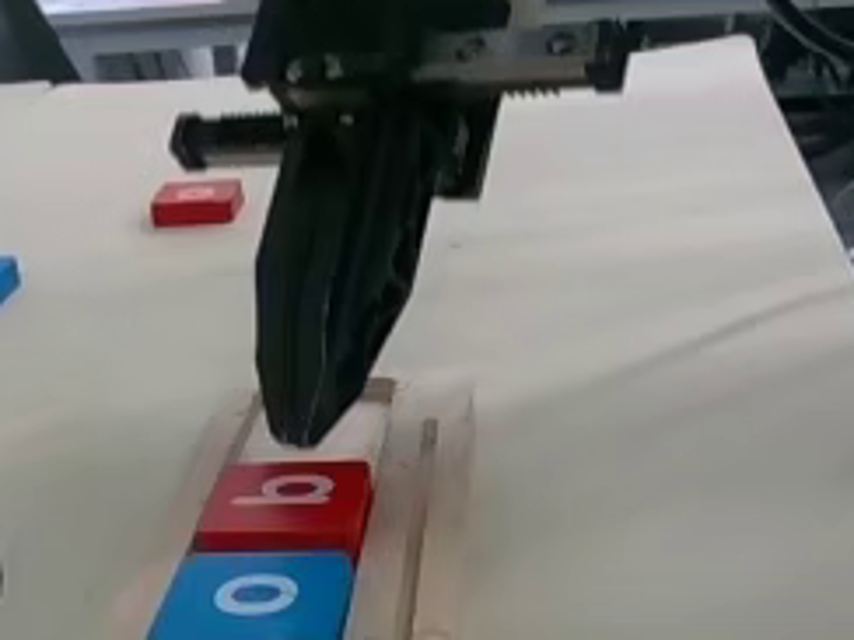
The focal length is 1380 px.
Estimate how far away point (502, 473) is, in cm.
27.6
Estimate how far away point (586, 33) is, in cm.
27.1
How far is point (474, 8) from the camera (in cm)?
26.9
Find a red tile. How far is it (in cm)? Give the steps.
Location: (194, 204)
Edge pixels: (152, 202), (243, 202)
Span in pixels = 243 − 152 = 91 px
Physical span ≈ 3.4 cm
Distance = focal length × physical span ÷ span in pixels = 1380 × 3.4 ÷ 91 = 51.6 cm
